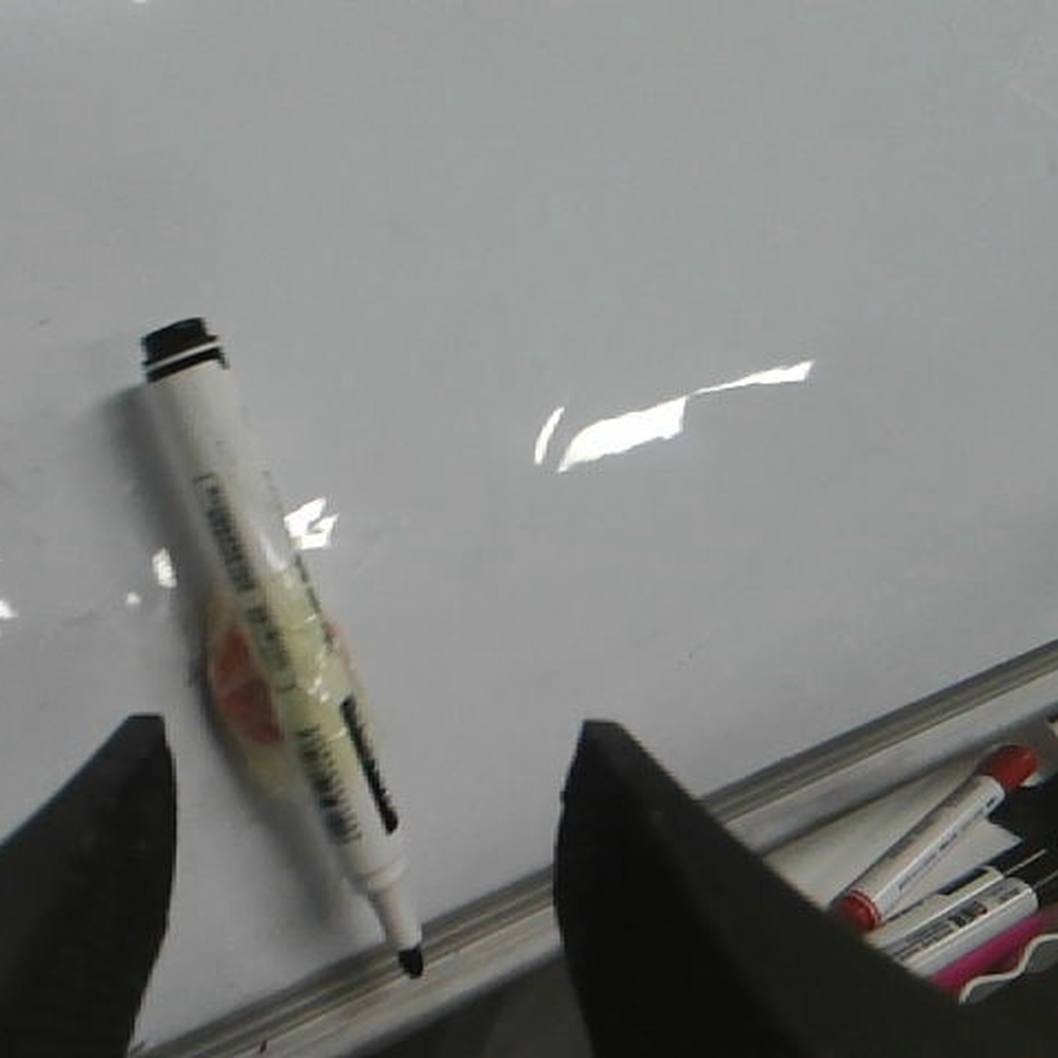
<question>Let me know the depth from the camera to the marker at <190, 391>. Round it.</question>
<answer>Roughly 0.21 meters.</answer>
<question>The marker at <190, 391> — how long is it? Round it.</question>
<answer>Roughly 0.14 meters.</answer>
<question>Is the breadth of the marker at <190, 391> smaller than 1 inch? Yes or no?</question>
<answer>Yes.</answer>
